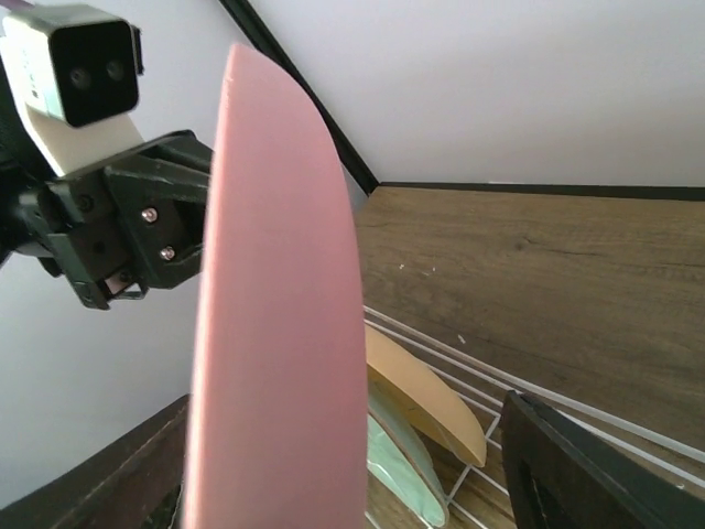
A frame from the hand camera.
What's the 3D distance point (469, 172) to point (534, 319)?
I get 32.2 cm.

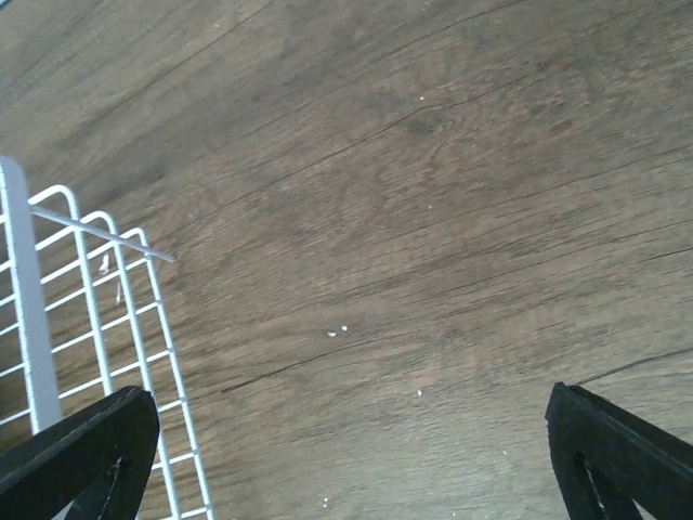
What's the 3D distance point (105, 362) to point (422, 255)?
I get 16.2 cm.

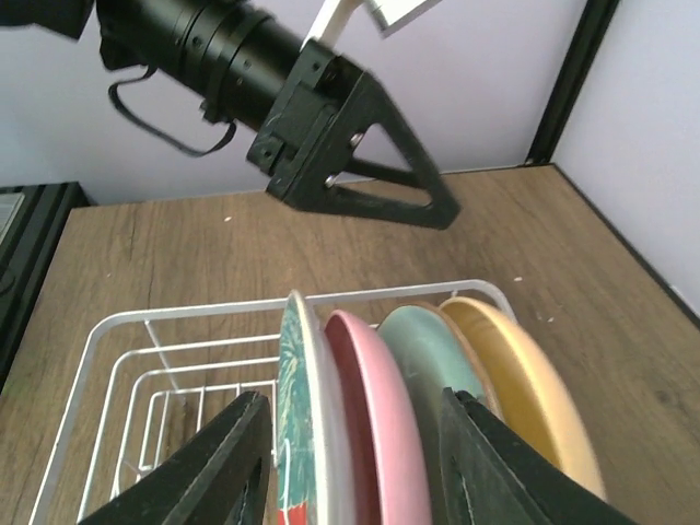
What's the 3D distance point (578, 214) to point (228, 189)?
I get 51.4 cm.

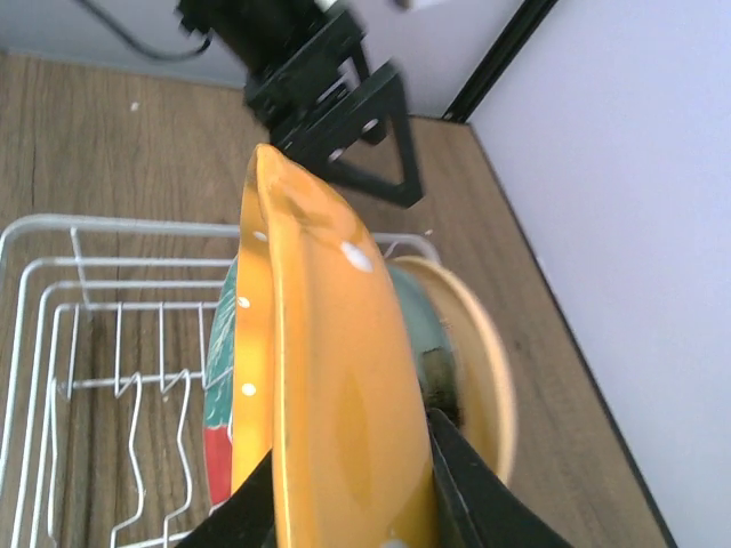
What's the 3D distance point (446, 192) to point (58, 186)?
I get 45.6 cm.

